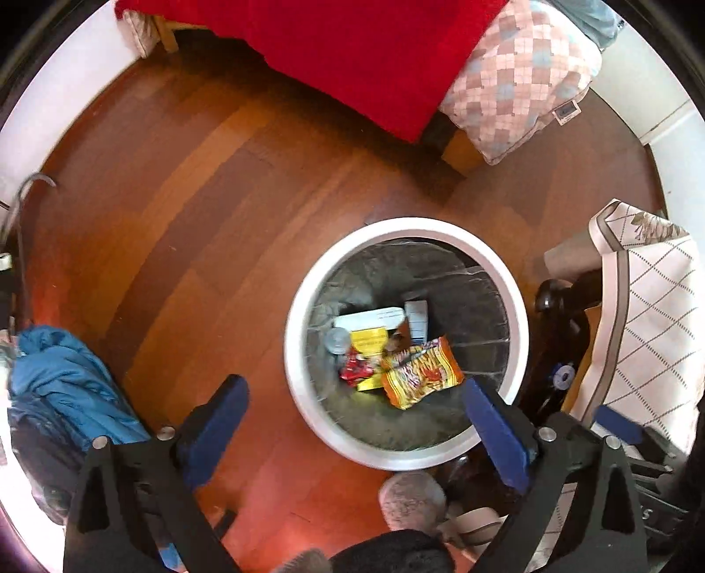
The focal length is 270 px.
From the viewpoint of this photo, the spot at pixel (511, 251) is 57.3 centimeters away.
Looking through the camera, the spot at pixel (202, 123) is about 54.9 centimeters away.
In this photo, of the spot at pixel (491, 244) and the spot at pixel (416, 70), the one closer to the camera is the spot at pixel (416, 70).
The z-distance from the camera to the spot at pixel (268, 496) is 43.8 centimeters.
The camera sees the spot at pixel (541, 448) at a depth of 6.2 centimeters.
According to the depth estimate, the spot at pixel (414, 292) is 39.4 centimeters from the camera.
